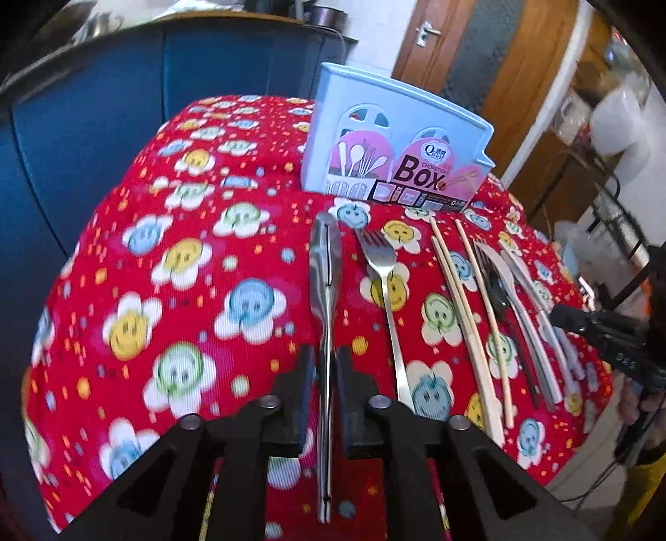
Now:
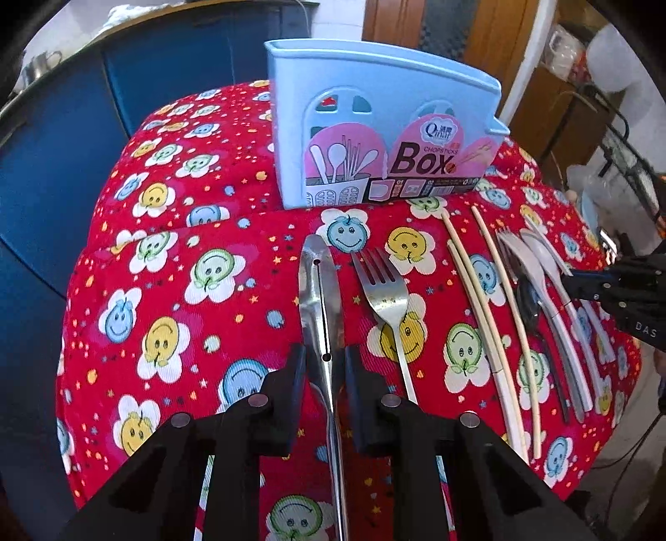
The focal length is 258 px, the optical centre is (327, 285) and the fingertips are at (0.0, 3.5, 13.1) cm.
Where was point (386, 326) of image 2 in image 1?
[376, 280]
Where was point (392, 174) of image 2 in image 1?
[394, 179]
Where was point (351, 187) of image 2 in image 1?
[361, 183]
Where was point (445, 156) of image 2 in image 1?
[438, 174]
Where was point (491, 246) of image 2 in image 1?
[468, 249]
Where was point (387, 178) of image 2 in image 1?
[390, 183]
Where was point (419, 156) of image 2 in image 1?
[417, 169]
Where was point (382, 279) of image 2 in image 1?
[377, 244]
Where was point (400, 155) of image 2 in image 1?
[403, 165]
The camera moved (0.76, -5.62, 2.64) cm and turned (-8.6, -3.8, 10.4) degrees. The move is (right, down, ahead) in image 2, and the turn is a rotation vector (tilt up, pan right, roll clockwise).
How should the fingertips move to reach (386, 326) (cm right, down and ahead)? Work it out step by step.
Match in image 1: (376, 280)
Lens distortion: small
With the camera's turn undone = (376, 280) rotated by (8.6, 3.8, -10.4) degrees = (390, 230)
Parallax in y = 230 - 326 = -96 px
Pixels from centre = 230 - 285 = -55 px
Depth = (focal length * move down - pixels from centre * move ahead) / parallax = (258 * (-5.62) - (-55) * 2.64) / (-96) = (-1449.96 - (-145.2)) / (-96) = -1304.76 / (-96) = 13.6 cm
Right of the camera ≈ 3.2 cm
Down from the camera ≈ 2.3 cm
From the fingertips = (right, down, depth) - fingertips = (3.2, 2.3, 13.6) - (0.0, 3.5, 13.1) = (3.2, -1.2, 0.5) cm
Would the fingertips close on that exact spot? maybe
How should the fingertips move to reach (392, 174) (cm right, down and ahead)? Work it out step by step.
Match in image 1: (394, 179)
Lens distortion: small
With the camera's turn undone = (394, 179) rotated by (8.6, 3.8, -10.4) degrees = (393, 115)
Parallax in y = 115 - 174 = -59 px
Pixels from centre = 115 - 285 = -170 px
Depth = (focal length * move down - pixels from centre * move ahead) / parallax = (258 * (-5.62) - (-170) * 2.64) / (-59) = (-1449.96 - (-448.8)) / (-59) = -1001.16 / (-59) = 17.0 cm
Right of the camera ≈ 4.7 cm
Down from the camera ≈ -8.0 cm
From the fingertips = (right, down, depth) - fingertips = (4.7, -8.0, 17.0) - (0.0, 3.5, 13.1) = (4.7, -11.5, 3.9) cm
Would the fingertips close on that exact spot? no
